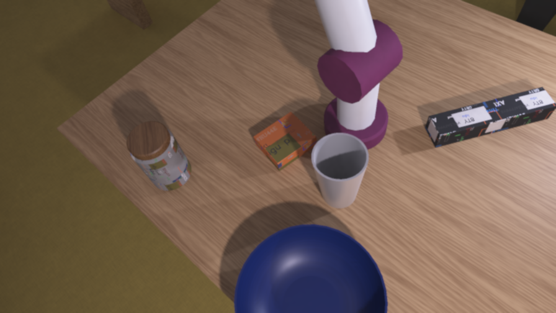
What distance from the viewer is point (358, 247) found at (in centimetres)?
54.5

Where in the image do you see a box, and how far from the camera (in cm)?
(489, 117), 64.8 cm

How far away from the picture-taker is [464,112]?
65.8 cm

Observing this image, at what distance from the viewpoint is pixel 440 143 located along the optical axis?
661mm

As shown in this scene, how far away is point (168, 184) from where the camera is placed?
0.665m

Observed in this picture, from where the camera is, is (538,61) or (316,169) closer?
(316,169)

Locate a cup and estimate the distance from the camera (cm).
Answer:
(339,164), 62.9 cm

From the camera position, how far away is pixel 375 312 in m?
0.519

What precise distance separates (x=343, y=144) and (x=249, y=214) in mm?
191

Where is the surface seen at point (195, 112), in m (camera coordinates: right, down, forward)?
(-0.159, -0.085, 0.775)

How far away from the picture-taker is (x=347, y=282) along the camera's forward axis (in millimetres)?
566

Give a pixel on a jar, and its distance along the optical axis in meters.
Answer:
(159, 155), 0.604 meters

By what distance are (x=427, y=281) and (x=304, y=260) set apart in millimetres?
173

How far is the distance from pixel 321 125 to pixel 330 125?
0.149 feet

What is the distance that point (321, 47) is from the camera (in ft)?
2.706

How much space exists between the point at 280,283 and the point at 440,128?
0.352 metres

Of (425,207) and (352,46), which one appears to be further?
(425,207)

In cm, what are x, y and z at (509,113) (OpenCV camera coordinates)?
(37.4, -6.9, 64.6)

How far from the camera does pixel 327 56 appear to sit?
0.546 metres

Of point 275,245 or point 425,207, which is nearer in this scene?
point 275,245
